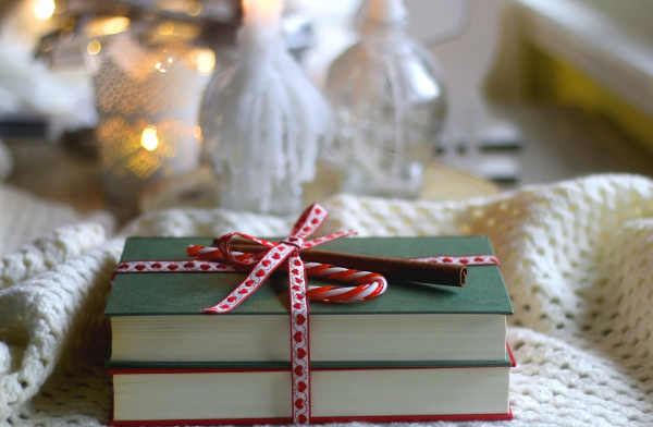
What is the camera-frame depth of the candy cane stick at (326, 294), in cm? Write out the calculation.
Edges: (189, 255), (387, 288)
Physical size across the line of sight ≈ 16.0 cm
Size in the image = √((387 - 189)² + (288 - 255)²) = 201 px
Focal length ≈ 690 px
Depth = focal length · physical size / size in the image = 690 · 16.0 / 201 = 54.9 cm
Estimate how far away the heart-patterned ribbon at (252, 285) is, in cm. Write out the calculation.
Edges: (341, 232), (296, 423)
Physical size across the line of sight ≈ 15.1 cm
Size in the image = √((341 - 296)² + (423 - 232)²) = 196 px
Depth = focal length · physical size / size in the image = 690 · 15.1 / 196 = 53.2 cm
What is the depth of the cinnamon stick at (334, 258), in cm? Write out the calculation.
Edges: (229, 247), (466, 277)
Physical size across the line of sight ≈ 19.3 cm
Size in the image = √((466 - 229)² + (277 - 247)²) = 239 px
Depth = focal length · physical size / size in the image = 690 · 19.3 / 239 = 55.7 cm
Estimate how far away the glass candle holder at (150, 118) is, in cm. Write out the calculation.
Edges: (130, 34), (130, 204)
Physical size across the line of sight ≈ 28.1 cm
Size in the image = 204 - 34 = 170 px
Depth = focal length · physical size / size in the image = 690 · 28.1 / 170 = 114.1 cm
